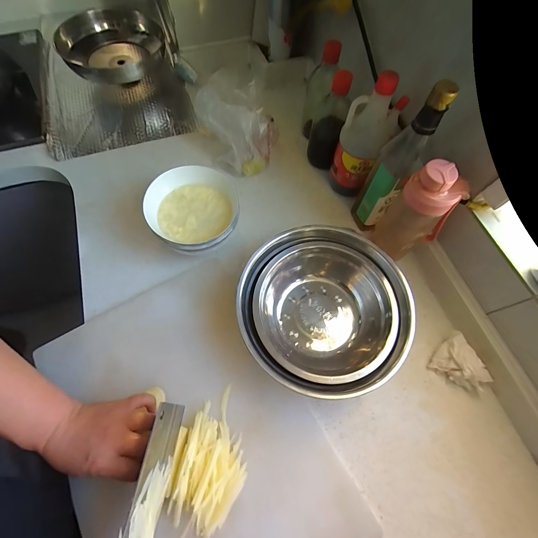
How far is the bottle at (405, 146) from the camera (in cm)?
42.9
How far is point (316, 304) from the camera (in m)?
0.407
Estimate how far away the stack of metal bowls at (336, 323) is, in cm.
43.9
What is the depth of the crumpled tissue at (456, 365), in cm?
43.4
